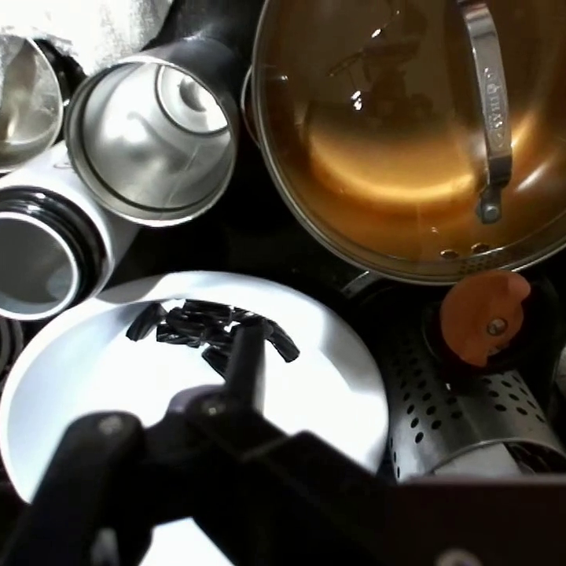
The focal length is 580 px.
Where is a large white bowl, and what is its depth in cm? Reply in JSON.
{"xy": [85, 372], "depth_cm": 49.6}
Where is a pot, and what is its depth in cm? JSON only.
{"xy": [459, 123], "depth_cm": 43.8}
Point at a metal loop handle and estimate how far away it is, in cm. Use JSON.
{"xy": [486, 53], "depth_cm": 25.7}
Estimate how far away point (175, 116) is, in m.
0.34
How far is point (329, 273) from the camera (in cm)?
51.4
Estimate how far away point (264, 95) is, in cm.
31.6
